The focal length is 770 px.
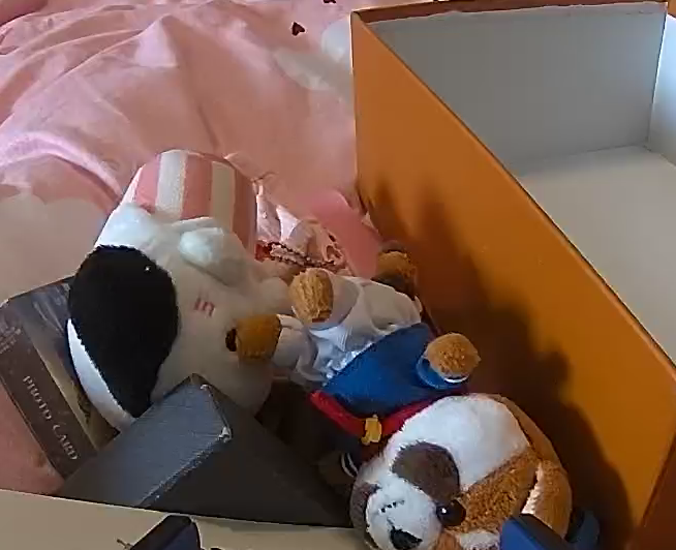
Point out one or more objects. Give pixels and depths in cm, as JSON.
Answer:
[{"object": "blue-suited bear", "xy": [375, 371], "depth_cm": 23.2}, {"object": "brown-and-white dog plush", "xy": [449, 495], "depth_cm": 21.1}]

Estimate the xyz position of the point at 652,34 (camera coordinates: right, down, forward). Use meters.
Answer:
(0.201, -0.159, 0.455)

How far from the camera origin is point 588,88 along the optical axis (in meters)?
0.467

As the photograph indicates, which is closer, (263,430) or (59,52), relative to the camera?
(263,430)

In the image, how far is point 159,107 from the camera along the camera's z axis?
0.445 meters

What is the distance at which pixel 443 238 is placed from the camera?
0.334m

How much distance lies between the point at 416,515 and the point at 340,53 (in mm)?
424

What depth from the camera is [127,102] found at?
0.438 m

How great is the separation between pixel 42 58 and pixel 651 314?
1.454 feet

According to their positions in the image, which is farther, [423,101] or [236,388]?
[423,101]

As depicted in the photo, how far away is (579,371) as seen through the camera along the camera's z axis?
0.231 m

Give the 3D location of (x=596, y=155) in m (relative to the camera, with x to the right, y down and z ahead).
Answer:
(0.172, -0.082, 0.494)

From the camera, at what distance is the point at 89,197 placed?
14.56 inches

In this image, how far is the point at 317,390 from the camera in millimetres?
244

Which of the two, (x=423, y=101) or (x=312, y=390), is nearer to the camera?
(x=312, y=390)

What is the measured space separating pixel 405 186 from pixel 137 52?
252 millimetres

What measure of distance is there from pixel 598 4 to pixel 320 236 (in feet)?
0.775

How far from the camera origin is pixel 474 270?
1.003ft
